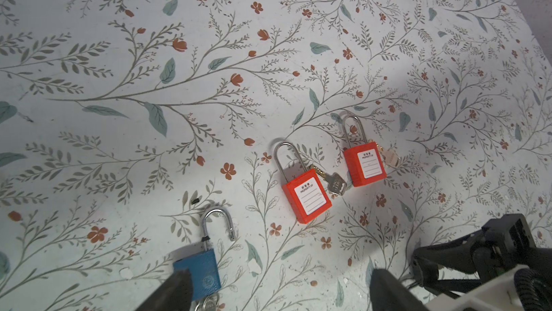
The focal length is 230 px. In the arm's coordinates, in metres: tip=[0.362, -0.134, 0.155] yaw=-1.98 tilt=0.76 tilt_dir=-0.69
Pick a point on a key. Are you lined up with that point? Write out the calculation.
Key: pixel (206, 308)
Spot straight below the gripper: (241, 242)
Offset right in the picture ≈ -0.030 m
Offset up in the picture ≈ -0.051 m
Picture right, in the arm's axes = (cos(yaw), sin(yaw)) = (cos(-1.98), sin(-1.98)) = (-0.398, -0.917)
Picture up, in the arm's axes = (-sin(yaw), cos(yaw)) = (0.917, -0.398)
Move = offset right × picture right + offset up × picture up = -0.030 × (-0.398, -0.917) + (-0.051) × (0.917, -0.398) = (-0.035, 0.048) m
Target = tip + move = (0.362, -0.134) + (-0.035, 0.048) = (0.327, -0.086) m
Length of the move = √((-0.035)² + 0.048²) = 0.059 m
Lined up (within 0.02 m)? 0.059 ≥ 0.02, so no
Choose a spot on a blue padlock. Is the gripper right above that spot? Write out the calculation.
Blue padlock: pixel (201, 274)
Spot straight below the gripper: (241, 242)
Offset right in the picture ≈ -0.036 m
Offset up in the picture ≈ -0.023 m
Picture right, in the arm's axes = (cos(yaw), sin(yaw)) = (cos(-1.98), sin(-1.98)) = (-0.398, -0.917)
Picture up, in the arm's axes = (-sin(yaw), cos(yaw)) = (0.917, -0.398)
Move = offset right × picture right + offset up × picture up = -0.036 × (-0.398, -0.917) + (-0.023) × (0.917, -0.398) = (-0.007, 0.042) m
Target = tip + move = (0.362, -0.134) + (-0.007, 0.042) = (0.355, -0.092) m
Length of the move = √((-0.007)² + 0.042²) = 0.043 m
Lined up (within 0.02 m)? 0.043 ≥ 0.02, so no
